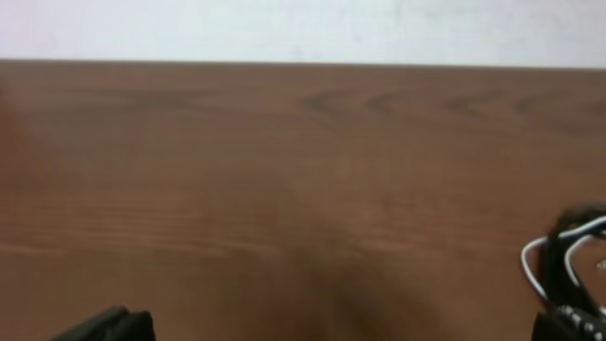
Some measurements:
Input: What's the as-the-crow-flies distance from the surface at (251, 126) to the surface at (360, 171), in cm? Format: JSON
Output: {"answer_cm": 16}
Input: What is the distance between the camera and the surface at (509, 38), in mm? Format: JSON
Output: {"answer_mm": 598}
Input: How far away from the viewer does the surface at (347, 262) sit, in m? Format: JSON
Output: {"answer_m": 0.40}
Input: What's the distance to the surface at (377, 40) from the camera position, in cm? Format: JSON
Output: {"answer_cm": 62}
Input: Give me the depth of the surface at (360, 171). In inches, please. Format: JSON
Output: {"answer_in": 19}
